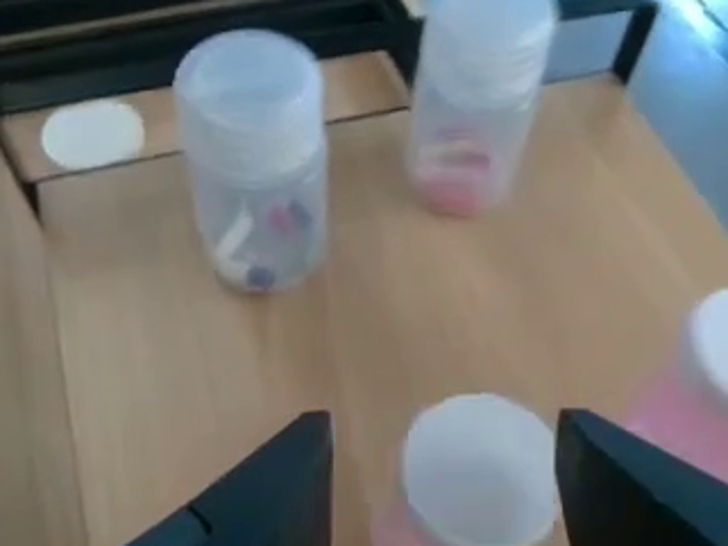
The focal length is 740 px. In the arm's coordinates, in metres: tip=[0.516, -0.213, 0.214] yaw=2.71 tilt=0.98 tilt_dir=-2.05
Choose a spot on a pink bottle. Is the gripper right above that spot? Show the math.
Pink bottle: pixel (468, 499)
Going straight down, the gripper lands at: (450, 458)
Gap right in the picture ≈ 0.002 m
Gap up in the picture ≈ -0.006 m
Picture right, in the arm's axes = (cos(yaw), sin(yaw)) = (cos(2.71), sin(2.71)) = (-0.908, 0.418)
Picture up, in the arm's axes = (-sin(yaw), cos(yaw)) = (-0.418, -0.908)
Move = gap right · picture right + gap up · picture up = 0.002 · (-0.908, 0.418) + (-0.006) · (-0.418, -0.908) = (0.001, 0.006) m
Goal = tip + move = (0.516, -0.213) + (0.001, 0.006) = (0.517, -0.207) m
Length of the move = √(0.001² + 0.006²) = 0.006 m
Lined up (within 0.02 m)? 0.006 < 0.02, so yes
